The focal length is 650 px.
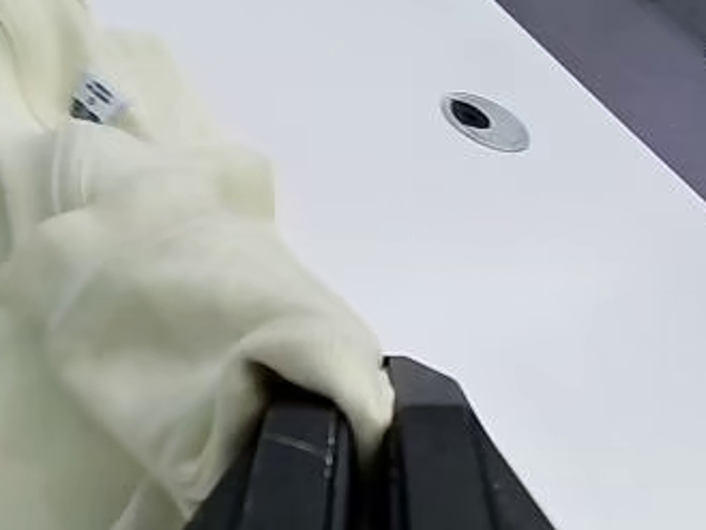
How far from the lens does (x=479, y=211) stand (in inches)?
13.63

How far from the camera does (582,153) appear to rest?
42.6 centimetres

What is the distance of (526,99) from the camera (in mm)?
458

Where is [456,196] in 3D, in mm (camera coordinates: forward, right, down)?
(350, 55, -36)

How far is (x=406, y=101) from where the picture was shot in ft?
1.333

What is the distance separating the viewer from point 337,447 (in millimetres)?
70

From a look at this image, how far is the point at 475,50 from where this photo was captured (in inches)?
19.25

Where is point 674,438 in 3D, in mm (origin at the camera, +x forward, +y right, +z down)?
(268, 138, 74)

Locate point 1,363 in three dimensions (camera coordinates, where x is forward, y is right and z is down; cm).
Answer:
(17.8, -9.5, 2.7)

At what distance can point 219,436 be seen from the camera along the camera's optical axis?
8.5cm

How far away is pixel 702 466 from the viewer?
261mm

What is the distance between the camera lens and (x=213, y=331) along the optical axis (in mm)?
97
